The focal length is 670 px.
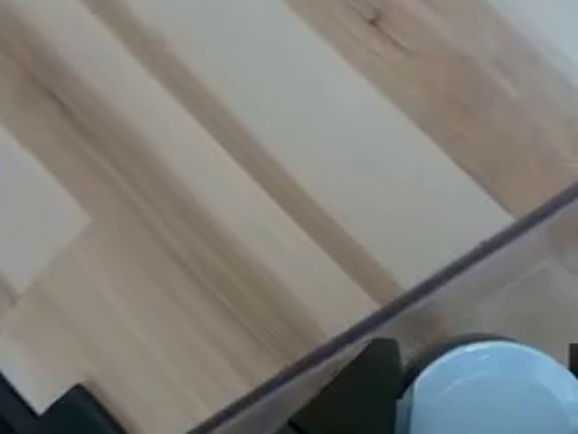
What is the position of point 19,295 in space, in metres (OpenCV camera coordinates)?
(-0.080, 0.024, 0.220)

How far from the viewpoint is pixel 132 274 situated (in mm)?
210

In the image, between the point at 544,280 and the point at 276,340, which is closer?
the point at 544,280

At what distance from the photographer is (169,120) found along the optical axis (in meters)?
0.21

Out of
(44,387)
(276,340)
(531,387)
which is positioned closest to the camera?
(531,387)

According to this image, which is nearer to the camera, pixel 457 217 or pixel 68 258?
pixel 457 217

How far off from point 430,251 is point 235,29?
0.286 ft

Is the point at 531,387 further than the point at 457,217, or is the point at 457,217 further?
the point at 457,217

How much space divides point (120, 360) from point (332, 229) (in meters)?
0.07

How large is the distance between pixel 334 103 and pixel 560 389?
0.13 m

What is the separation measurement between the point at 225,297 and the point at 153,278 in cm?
2.3

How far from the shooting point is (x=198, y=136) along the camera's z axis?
0.679 ft

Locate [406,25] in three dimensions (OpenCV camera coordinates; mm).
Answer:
(34, -54, 191)

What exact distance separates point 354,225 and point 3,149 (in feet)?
0.37

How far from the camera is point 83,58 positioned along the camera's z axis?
0.22 meters

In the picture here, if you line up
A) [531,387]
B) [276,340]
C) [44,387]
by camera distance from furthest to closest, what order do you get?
[44,387]
[276,340]
[531,387]

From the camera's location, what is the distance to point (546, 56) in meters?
0.18

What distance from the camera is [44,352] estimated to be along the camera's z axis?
0.22 metres

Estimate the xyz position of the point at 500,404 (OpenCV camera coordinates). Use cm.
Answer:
(2.6, 2.3, 7.8)

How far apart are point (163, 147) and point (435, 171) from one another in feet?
0.27

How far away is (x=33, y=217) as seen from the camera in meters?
0.22

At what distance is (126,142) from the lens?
214 mm

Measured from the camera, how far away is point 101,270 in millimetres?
213
